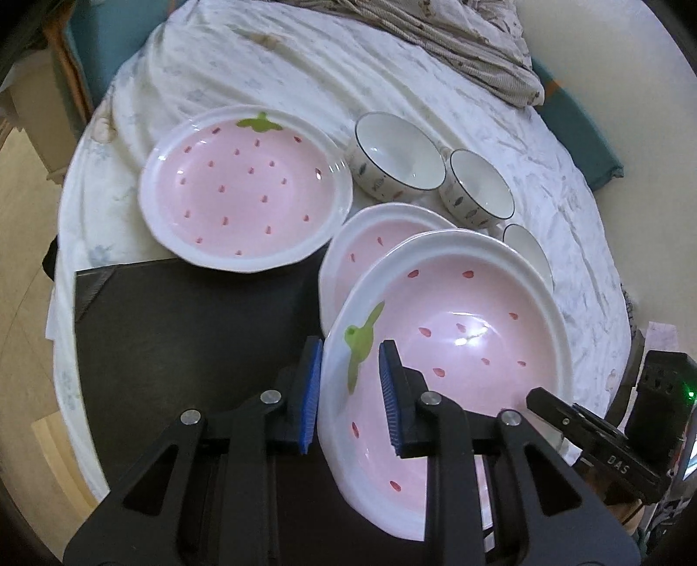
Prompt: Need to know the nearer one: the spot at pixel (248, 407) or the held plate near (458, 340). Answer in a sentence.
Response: The spot at pixel (248, 407) is in front.

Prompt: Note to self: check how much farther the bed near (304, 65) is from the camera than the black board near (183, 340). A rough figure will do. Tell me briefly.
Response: Something like 14 cm.

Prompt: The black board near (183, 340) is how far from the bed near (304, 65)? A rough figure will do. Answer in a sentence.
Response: My estimate is 40 cm.

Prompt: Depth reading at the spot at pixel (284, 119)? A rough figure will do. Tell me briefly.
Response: Roughly 25 cm.

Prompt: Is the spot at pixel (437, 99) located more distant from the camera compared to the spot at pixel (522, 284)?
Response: Yes

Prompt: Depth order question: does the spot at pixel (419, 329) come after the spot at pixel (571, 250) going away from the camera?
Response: No

